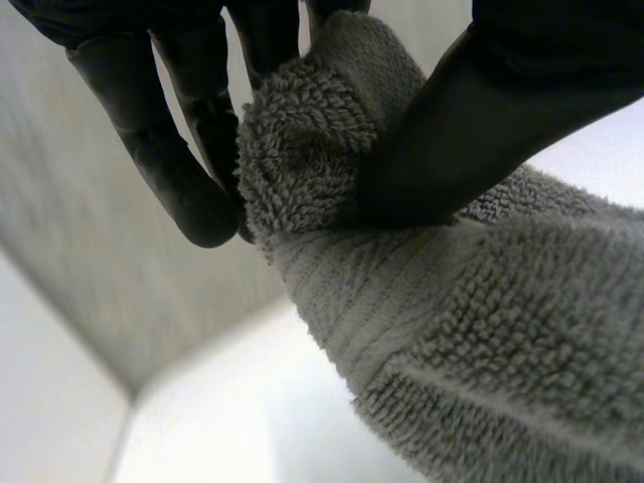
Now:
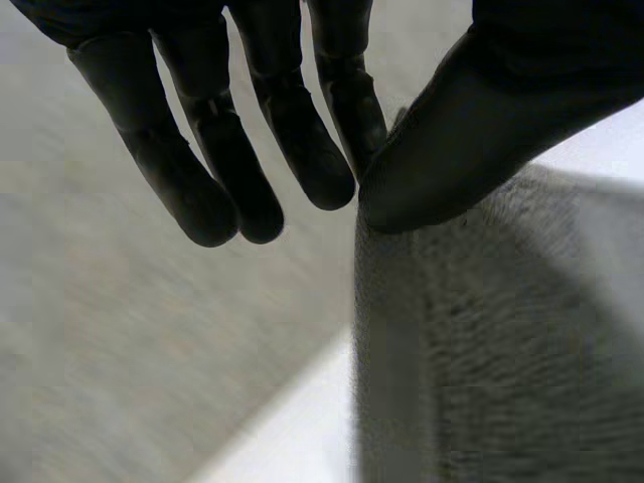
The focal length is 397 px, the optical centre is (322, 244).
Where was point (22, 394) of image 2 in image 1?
[92, 251]
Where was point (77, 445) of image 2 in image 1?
[130, 302]
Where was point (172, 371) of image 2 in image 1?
[216, 260]
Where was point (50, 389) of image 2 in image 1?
[115, 252]
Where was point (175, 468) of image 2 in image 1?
[204, 339]
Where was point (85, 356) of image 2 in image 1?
[146, 231]
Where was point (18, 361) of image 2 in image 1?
[93, 223]
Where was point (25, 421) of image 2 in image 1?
[92, 273]
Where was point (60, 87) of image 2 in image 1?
out of view
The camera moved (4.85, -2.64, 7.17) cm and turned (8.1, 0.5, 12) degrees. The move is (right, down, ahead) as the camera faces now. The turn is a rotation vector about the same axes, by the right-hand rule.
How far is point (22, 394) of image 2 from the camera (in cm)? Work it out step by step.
Same point in image 1: (92, 251)
Lens distortion: small
Corrected for the turn = (92, 251) rotated by (-8.1, -0.5, -12) degrees = (95, 357)
Disparity in x = 95 - 22 = 73 px
Pixels from centre = 95 - 322 = -227 px
Depth = (focal length * move right - pixels from centre * move ahead) / disparity = (397 * 4.85 - (-227) * 7.17) / 73 = (1925.45 - (-1627.59)) / 73 = 3553.04 / 73 = 48.7 cm
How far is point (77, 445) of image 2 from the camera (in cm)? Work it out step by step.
Same point in image 1: (130, 302)
Lens distortion: small
Corrected for the turn = (130, 302) rotated by (-8.1, -0.5, -12) degrees = (141, 402)
Disparity in x = 141 - 77 = 64 px
Pixels from centre = 141 - 322 = -181 px
Depth = (focal length * move right - pixels from centre * move ahead) / disparity = (397 * 4.85 - (-181) * 7.17) / 64 = (1925.45 - (-1297.77)) / 64 = 3223.22 / 64 = 50.4 cm
